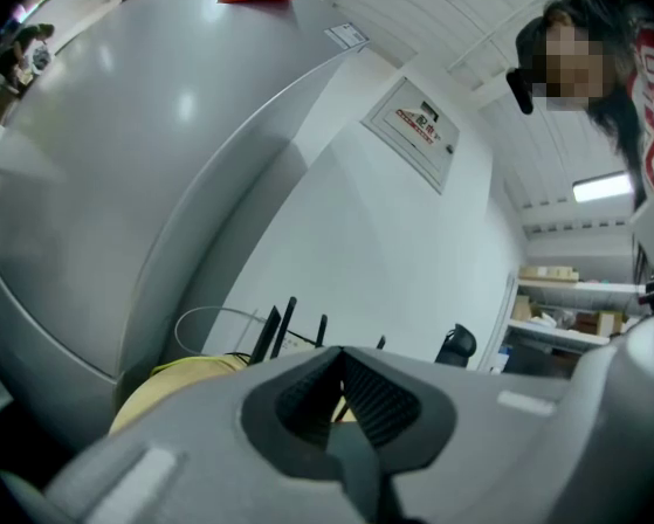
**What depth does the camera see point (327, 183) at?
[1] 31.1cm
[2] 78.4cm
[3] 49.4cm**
3

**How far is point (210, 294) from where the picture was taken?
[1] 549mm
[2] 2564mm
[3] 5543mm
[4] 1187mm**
1

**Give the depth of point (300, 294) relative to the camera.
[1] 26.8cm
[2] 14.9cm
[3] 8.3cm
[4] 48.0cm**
4

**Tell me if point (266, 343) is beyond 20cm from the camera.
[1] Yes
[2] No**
2

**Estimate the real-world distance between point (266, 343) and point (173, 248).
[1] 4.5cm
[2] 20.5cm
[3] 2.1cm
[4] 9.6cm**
2

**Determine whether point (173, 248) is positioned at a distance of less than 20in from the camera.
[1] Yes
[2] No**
1

